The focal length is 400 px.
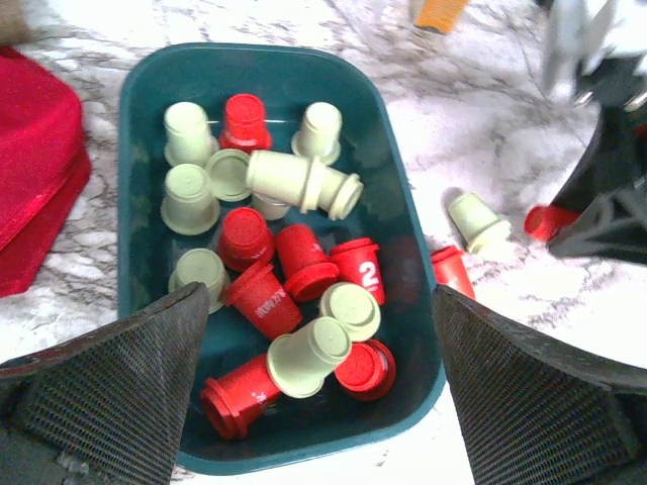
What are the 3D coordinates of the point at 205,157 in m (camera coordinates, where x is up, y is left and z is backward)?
(0.059, 0.080, -0.270)

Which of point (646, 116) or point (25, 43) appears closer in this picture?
point (646, 116)

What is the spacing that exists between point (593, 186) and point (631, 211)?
0.224ft

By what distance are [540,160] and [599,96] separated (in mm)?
230

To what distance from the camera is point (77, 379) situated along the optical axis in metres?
0.071

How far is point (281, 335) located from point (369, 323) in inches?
1.98

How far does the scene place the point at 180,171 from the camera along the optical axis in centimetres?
23.3

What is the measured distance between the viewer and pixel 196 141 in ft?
0.836

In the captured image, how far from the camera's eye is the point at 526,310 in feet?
1.012

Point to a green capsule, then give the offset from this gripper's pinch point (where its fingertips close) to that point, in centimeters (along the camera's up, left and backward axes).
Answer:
[480,222], offset (3.4, -12.5, -14.8)

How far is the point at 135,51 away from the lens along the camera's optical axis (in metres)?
0.312

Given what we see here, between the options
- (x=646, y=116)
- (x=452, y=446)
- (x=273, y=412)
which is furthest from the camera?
(x=452, y=446)

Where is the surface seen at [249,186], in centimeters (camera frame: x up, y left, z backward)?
(3.3, 4.3, -23.0)

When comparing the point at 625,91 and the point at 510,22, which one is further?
the point at 510,22

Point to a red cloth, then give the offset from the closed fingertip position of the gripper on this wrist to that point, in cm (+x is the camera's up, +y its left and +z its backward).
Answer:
[29, 172], offset (6.2, 17.5, -9.2)

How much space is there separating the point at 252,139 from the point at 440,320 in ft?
0.616

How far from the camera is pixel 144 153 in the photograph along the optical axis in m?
0.241

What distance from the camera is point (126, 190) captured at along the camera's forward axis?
199mm

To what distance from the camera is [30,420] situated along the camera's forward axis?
0.060 meters

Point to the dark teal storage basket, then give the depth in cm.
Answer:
(141,203), 22.4 cm
